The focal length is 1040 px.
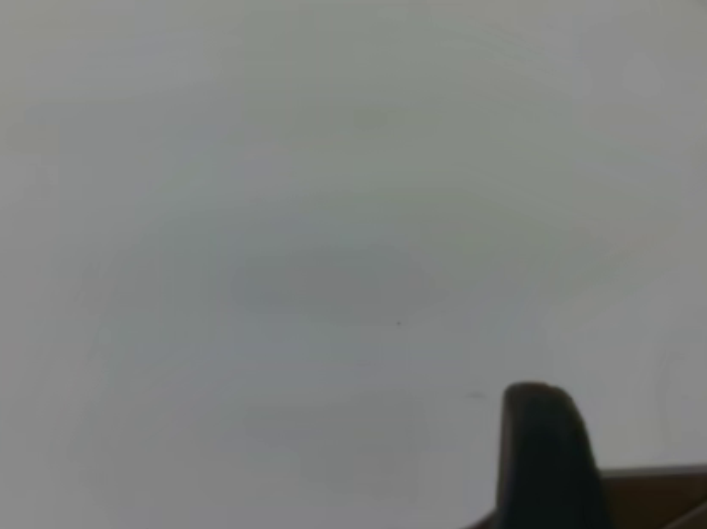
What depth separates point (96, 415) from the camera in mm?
476

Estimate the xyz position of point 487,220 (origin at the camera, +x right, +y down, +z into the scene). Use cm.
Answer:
(6.6, -2.2, 51.3)

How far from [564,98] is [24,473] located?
31.9cm

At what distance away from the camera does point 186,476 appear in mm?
466

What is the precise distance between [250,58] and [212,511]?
0.767ft

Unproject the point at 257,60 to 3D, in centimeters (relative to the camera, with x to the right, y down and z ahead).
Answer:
(-5.1, -10.8, 54.9)

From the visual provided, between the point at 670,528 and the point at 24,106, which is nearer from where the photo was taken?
the point at 24,106

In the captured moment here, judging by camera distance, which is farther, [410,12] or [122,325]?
[410,12]

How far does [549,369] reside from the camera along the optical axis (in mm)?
485

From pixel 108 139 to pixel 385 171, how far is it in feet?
0.463

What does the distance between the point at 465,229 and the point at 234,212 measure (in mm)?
114

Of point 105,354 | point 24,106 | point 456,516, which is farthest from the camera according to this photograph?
point 24,106

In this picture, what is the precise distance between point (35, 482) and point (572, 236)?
0.273 m

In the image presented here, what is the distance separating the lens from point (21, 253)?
1.659ft

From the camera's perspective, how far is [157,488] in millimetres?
464

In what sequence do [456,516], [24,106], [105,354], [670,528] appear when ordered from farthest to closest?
[670,528] → [24,106] → [105,354] → [456,516]

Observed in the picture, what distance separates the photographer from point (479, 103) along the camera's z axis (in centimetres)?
54.0

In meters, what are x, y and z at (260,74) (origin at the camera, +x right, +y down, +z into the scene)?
(-0.049, -0.100, 0.546)

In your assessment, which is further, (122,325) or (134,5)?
(134,5)

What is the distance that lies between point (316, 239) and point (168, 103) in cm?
11.0

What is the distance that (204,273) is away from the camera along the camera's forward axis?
502mm

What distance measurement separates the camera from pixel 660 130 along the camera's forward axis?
534 mm

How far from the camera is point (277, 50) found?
552 millimetres
